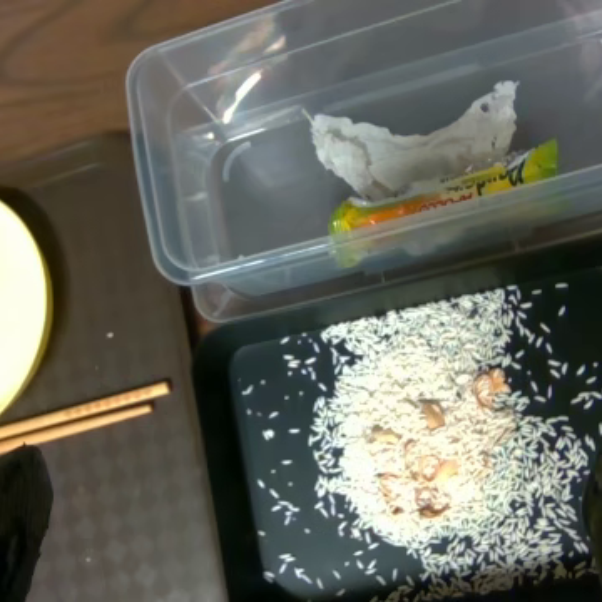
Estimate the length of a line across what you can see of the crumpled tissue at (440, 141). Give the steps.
Actual size: about 11.7 cm
Edges: (322, 163), (515, 128)
Apparent size = sqrt((515 - 322)^2 + (163 - 128)^2) = 196 px
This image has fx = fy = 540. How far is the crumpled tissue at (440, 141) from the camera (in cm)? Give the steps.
Distance from the camera = focal length * actual size / apparent size = 540 * 11.7 / 196 = 32.2 cm
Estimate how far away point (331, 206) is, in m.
0.356
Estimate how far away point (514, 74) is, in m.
0.357
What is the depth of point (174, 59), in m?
0.296
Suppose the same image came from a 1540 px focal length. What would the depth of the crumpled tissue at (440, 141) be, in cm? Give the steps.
Distance from the camera = focal length * actual size / apparent size = 1540 * 11.7 / 196 = 91.9 cm
